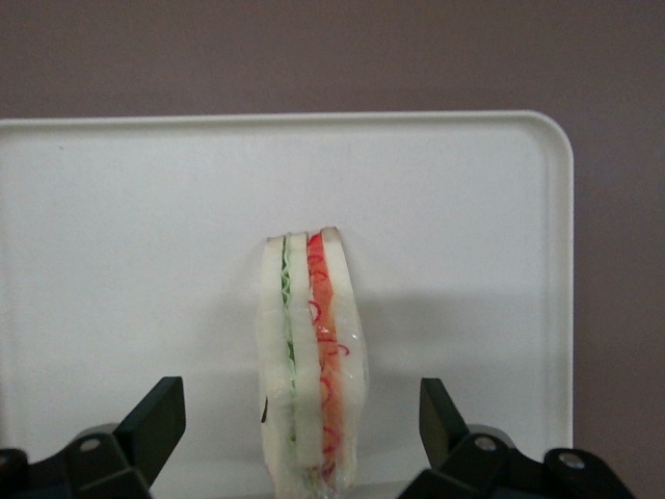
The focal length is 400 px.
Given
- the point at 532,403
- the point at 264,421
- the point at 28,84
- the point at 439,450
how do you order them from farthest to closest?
the point at 532,403
the point at 28,84
the point at 264,421
the point at 439,450

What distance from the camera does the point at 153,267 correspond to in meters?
0.253

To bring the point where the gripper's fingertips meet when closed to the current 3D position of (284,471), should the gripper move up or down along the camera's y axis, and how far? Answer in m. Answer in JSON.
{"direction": "down", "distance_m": 0.053}

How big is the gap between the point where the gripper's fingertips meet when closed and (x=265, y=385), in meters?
0.046

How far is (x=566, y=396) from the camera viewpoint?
0.278 metres

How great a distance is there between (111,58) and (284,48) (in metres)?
0.105

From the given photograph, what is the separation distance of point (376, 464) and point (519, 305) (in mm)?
146

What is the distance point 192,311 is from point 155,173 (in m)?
0.090

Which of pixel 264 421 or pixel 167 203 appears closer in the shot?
pixel 264 421

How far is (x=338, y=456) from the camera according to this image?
0.650 feet

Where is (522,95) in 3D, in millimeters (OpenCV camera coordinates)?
(125, -107, 269)

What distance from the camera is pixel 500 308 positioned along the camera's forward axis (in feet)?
0.903

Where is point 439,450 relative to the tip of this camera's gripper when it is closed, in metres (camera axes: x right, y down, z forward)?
(0.043, 0.007, -0.042)

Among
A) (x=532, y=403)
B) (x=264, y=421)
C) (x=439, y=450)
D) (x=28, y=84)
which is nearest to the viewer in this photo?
(x=439, y=450)

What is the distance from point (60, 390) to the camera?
25.3cm

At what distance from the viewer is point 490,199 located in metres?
0.270

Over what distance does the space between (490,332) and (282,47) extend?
0.232 metres

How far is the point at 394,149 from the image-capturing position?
262mm

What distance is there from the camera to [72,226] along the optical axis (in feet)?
0.811

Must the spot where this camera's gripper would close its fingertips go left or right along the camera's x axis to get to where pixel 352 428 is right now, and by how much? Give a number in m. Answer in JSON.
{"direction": "right", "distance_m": 0.021}

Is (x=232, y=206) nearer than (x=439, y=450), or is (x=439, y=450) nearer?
(x=439, y=450)

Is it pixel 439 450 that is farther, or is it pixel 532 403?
pixel 532 403

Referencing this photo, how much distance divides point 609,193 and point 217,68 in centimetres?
27.6

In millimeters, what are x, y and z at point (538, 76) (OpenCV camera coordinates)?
(137, -120, 269)

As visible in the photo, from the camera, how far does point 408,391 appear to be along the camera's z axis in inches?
10.73

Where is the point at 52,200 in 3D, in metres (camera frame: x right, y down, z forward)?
(-0.173, -0.034, 0.245)

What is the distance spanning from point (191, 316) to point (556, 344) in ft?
0.815
